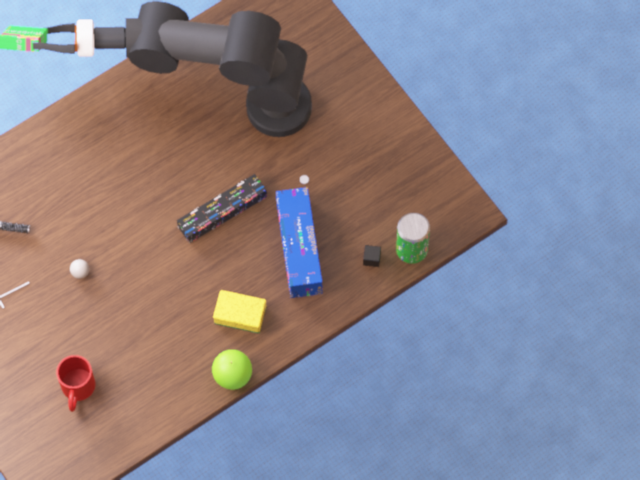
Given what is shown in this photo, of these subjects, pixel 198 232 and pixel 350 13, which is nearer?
pixel 198 232

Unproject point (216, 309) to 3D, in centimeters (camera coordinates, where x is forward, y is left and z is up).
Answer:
(447.0, 21.3, -14.3)

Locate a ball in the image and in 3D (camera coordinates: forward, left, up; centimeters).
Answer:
[79,269], at (450.8, 49.8, -6.1)

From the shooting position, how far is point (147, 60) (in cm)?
460.4

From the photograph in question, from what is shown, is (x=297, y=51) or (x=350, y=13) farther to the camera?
(x=350, y=13)

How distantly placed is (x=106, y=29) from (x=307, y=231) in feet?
2.001

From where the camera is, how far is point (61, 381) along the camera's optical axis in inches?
174.47

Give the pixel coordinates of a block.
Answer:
[372, 256]

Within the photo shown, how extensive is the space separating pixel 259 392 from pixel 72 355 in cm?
89.7

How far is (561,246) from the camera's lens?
5.344 m

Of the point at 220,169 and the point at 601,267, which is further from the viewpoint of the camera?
the point at 601,267

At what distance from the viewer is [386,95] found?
4.702 meters

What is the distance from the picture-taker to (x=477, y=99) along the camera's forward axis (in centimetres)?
550.3

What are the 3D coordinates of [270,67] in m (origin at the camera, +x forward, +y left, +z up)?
(4.427, 0.101, 0.351)

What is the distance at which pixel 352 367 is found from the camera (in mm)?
5226

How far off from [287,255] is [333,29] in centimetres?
57.6

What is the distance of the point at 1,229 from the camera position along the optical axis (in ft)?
14.972

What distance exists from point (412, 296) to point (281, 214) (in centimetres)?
85.5

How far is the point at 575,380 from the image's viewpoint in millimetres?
5208
